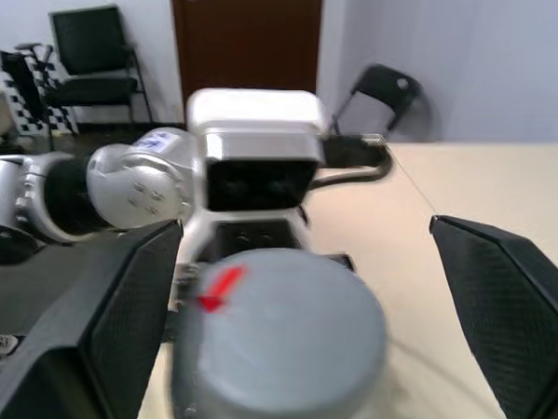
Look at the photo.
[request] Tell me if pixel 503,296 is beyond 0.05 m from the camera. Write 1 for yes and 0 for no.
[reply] 1
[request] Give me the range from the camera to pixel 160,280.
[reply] 7.9 cm
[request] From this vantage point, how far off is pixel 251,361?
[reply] 7.1 cm
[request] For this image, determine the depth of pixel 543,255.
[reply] 6.9 cm
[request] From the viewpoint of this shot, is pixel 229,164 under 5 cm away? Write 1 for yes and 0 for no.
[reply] 0
